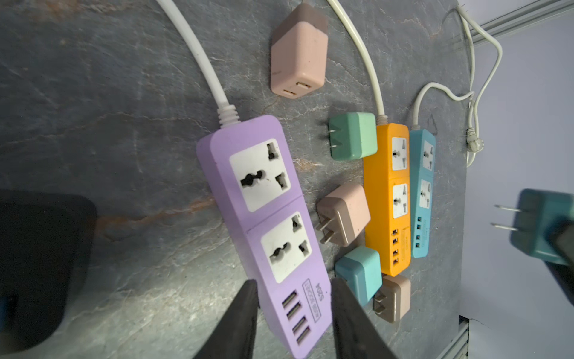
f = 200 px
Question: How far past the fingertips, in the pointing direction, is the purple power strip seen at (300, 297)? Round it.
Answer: 3 centimetres

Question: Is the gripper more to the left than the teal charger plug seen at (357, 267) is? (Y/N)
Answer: Y

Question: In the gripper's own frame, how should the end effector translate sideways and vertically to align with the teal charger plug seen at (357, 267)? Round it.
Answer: 7 centimetres to the right, 7 centimetres down

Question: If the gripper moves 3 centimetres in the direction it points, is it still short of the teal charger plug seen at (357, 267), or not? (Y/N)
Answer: Y

